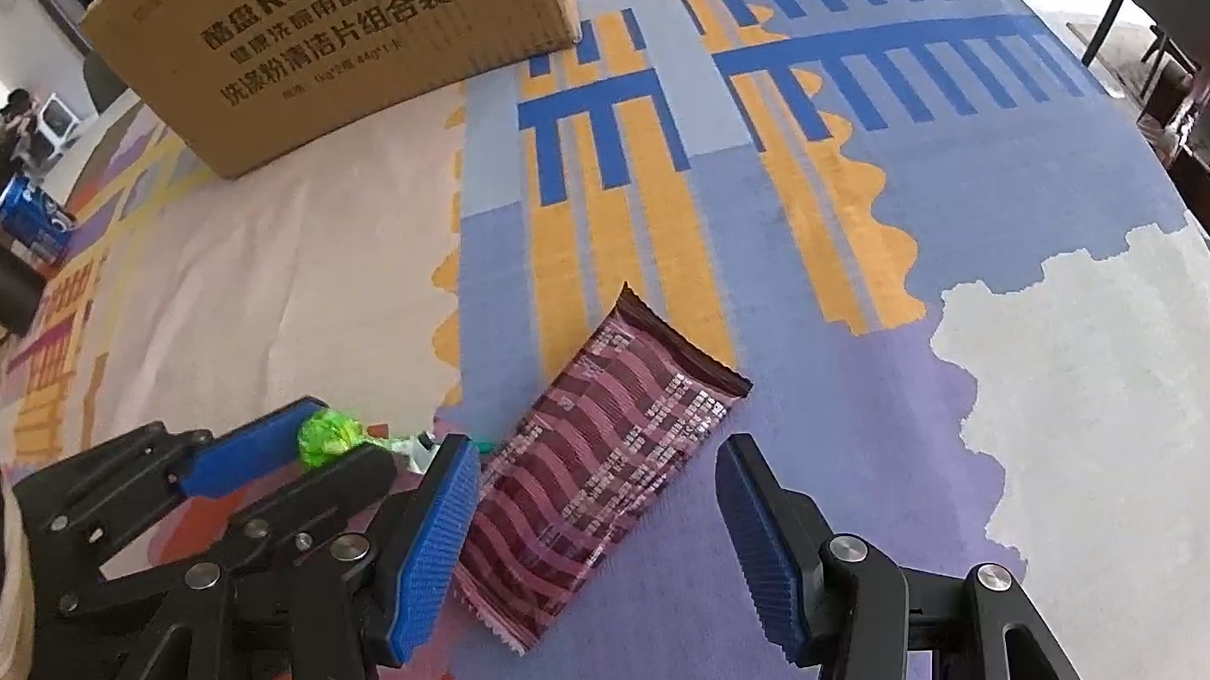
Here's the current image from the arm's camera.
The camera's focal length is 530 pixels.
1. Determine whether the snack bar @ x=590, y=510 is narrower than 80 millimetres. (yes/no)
yes
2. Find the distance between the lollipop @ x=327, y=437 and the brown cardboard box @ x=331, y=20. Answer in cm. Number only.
17.5
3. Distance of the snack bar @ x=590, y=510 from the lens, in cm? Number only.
12.6
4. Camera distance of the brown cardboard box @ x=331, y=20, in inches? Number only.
7.4
